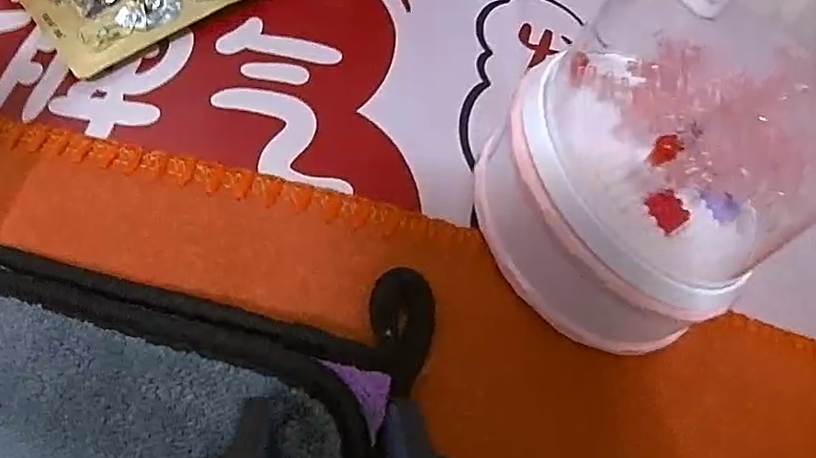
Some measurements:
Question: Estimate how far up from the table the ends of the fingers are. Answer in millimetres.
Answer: 24

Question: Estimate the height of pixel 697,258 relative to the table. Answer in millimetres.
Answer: 46

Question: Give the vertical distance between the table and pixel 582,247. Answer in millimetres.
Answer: 37

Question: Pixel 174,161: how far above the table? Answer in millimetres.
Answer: 0

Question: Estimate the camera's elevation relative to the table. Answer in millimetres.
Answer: 155

